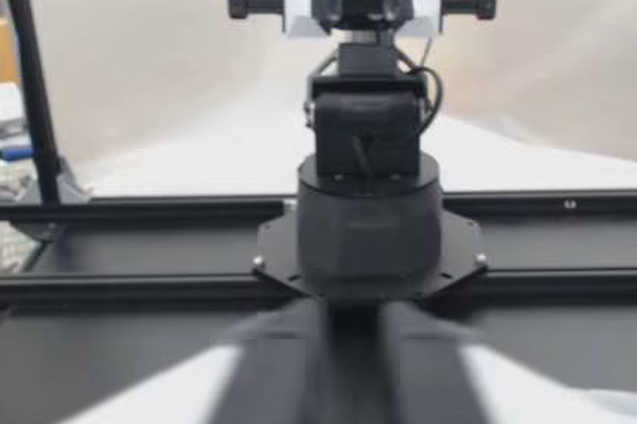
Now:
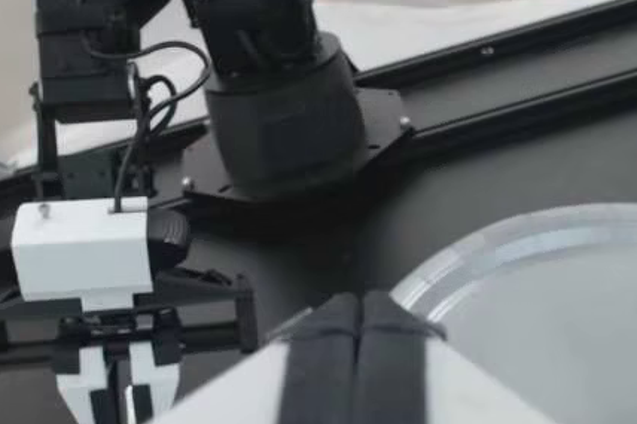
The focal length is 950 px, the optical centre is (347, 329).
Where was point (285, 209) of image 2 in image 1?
[346, 312]
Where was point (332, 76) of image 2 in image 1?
[425, 200]
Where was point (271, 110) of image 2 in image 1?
[360, 218]
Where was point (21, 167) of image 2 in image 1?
[97, 196]
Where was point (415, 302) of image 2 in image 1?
out of view
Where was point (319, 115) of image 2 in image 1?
[403, 233]
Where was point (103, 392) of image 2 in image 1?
out of view
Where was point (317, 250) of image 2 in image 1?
[371, 365]
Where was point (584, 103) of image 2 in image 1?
out of view
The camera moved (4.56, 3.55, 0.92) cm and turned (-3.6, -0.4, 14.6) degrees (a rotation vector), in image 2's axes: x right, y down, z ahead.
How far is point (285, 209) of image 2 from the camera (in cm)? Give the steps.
Match in image 1: (346, 312)
Lens distortion: small
With the camera's turn undone = (346, 312) rotated by (3.6, 0.4, -14.6) degrees = (341, 253)
Shift in x = 341 - 285 = 56 px
Pixels from centre = 341 - 347 = -6 px
Depth = (focal length × move right - pixels from centre × move ahead) / shift = (950 × 4.56 - (-6) × 0.92) / 56 = (4332 - (-5.52)) / 56 = 4337.52 / 56 = 77.5 cm
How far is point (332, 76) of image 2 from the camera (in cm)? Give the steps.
Match in image 1: (425, 200)
Lens distortion: small
With the camera's turn undone = (425, 200) rotated by (3.6, 0.4, -14.6) degrees = (389, 123)
Shift in x = 389 - 332 = 57 px
Pixels from centre = 389 - 347 = 42 px
Depth = (focal length × move right - pixels from centre × move ahead) / shift = (950 × 4.56 - 42 × 0.92) / 57 = (4332 - 38.64) / 57 = 4293.36 / 57 = 75.3 cm
